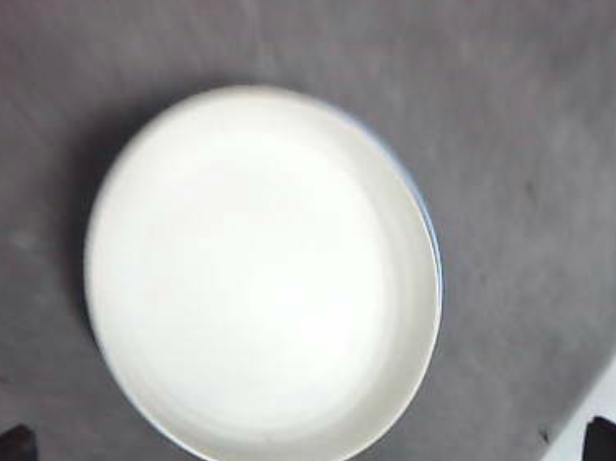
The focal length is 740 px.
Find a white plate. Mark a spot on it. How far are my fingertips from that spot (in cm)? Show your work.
Where the fingertips would meet: at (320, 442), depth ≈ 12.3 cm
White plate: at (263, 279), depth ≈ 41.3 cm
Ahead = object depth − fingertip depth = 41.3 − 12.3 = 29.0 cm
Right of the fingertips ≈ -2.9 cm
Down from the fingertips ≈ -2.1 cm
Distance = √(ahead² + right² + down²) = √(29.0² + (-2.9)² + (-2.1)²) = 29.2 cm
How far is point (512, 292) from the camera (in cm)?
48.9
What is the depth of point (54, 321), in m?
0.378
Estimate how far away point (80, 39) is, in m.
0.400
